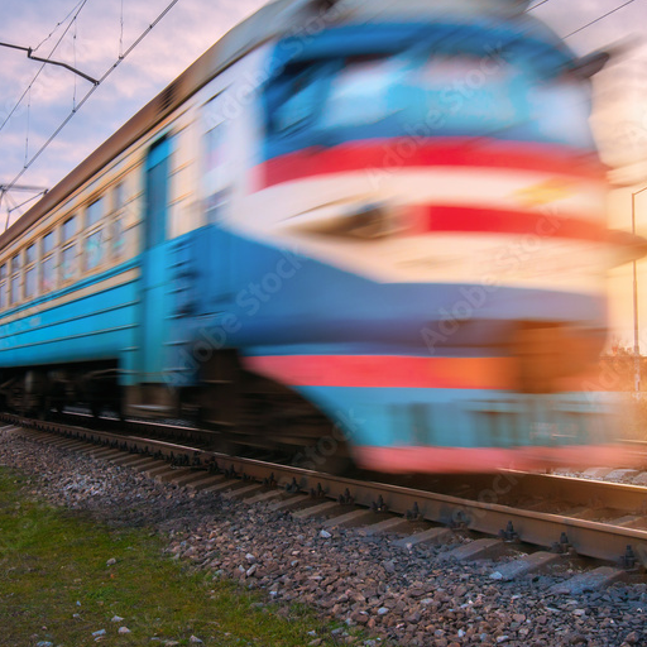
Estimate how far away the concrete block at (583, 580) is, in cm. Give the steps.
Endpoints: (555, 593), (624, 570)
Physical size ≈ 35.5 cm
Size in pixels = √((624 - 555)² + (593 - 570)²) = 73 px
Focal length ≈ 800 px
Distance from the camera = focal length · physical size / size in pixels = 800 · 35.5 / 73 = 389.0 cm
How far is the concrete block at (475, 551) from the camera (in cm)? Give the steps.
Endpoints: (438, 555), (504, 547)
Physical size ≈ 37.3 cm
Size in pixels = √((504 - 438)² + (555 - 547)²) = 66 px
Distance from the camera = focal length · physical size / size in pixels = 800 · 37.3 / 66 = 452.1 cm
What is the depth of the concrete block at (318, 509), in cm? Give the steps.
Endpoints: (294, 518), (339, 504)
Physical size ≈ 34.4 cm
Size in pixels = √((339 - 294)² + (518 - 504)²) = 47 px
Distance from the camera = focal length · physical size / size in pixels = 800 · 34.4 / 47 = 585.5 cm
